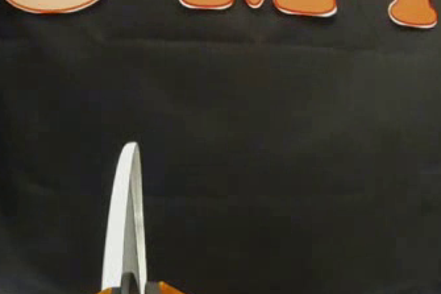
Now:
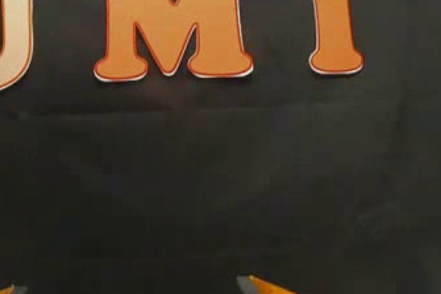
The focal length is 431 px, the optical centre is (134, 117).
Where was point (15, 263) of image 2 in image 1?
[77, 200]
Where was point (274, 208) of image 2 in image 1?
[345, 156]
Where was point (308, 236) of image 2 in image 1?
[373, 188]
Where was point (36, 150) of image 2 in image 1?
[109, 78]
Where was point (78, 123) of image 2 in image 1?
[157, 51]
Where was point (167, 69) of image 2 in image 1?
[253, 1]
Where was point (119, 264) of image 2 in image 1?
[183, 203]
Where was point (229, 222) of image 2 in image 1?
[300, 166]
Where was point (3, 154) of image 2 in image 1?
[73, 81]
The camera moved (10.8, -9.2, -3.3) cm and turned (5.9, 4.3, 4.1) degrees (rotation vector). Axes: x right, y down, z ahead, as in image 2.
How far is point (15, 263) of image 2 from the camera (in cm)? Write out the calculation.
Same point in image 1: (77, 200)
Lens distortion: too large to triangulate
Depth by eye: about 112.6 cm
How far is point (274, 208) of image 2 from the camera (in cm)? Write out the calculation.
Same point in image 1: (345, 156)
Lens distortion: too large to triangulate
Depth by eye: about 107.7 cm
